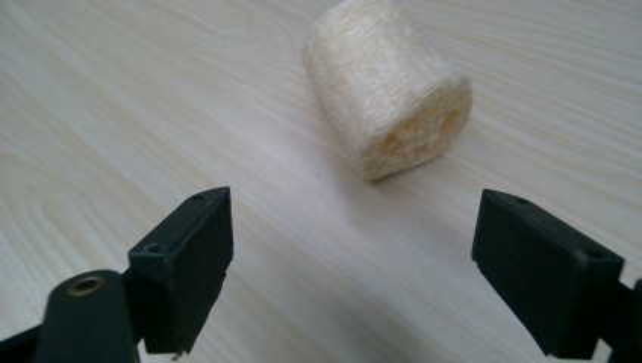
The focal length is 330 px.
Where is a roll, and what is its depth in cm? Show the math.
Pixel: (386, 86)
Endpoints: (325, 110), (441, 54)
Apparent span = sqrt((441 - 325)^2 + (110 - 54)^2) = 129 px
Physical span: about 5.5 cm
Distance = focal length * physical span / apparent span = 330 * 5.5 / 129 = 14.1 cm
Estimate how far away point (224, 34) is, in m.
0.243
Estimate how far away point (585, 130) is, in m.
0.187
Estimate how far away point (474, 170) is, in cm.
17.5
